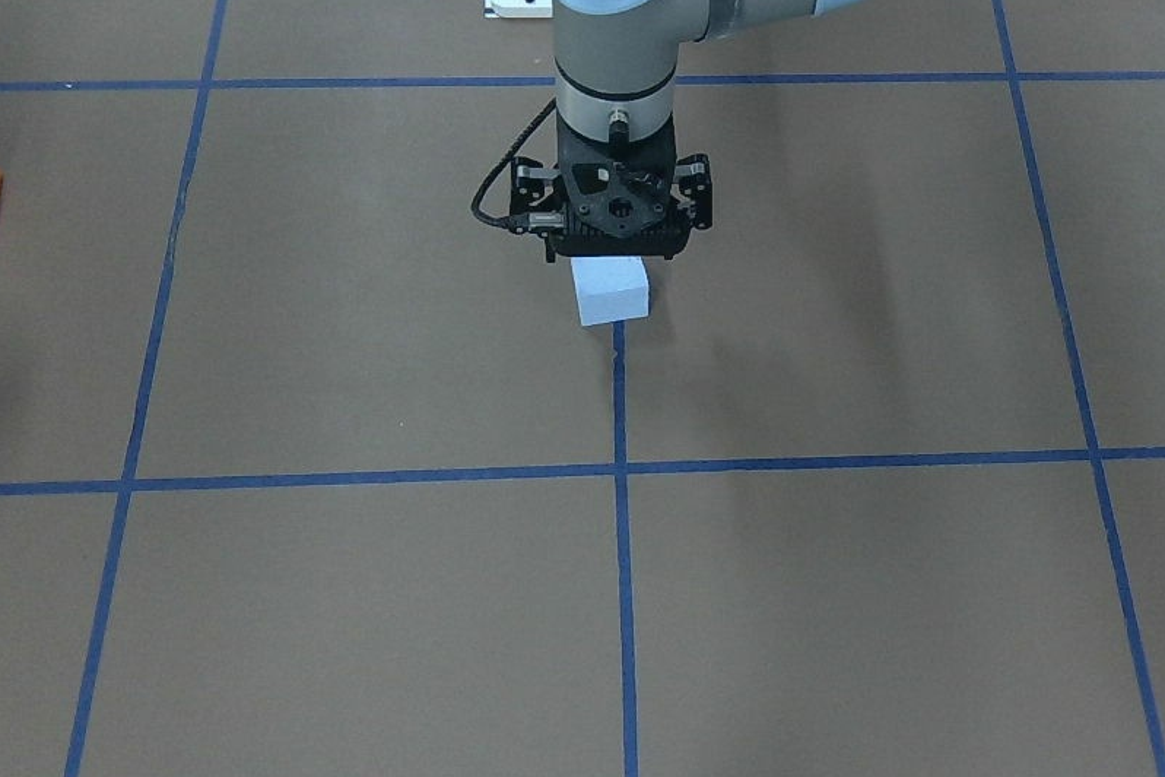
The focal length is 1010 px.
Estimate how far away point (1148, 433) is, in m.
0.873
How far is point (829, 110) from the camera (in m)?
1.000
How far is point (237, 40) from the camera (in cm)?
99.7
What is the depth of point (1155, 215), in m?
0.963
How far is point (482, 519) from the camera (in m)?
0.810
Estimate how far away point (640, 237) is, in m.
0.619
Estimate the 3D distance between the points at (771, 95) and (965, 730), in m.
0.601
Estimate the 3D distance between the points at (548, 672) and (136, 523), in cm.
34.8
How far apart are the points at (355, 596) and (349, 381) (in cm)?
18.0
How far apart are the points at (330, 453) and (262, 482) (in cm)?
5.7
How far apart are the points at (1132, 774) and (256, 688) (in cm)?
65.2
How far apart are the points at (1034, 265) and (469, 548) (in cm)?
56.0
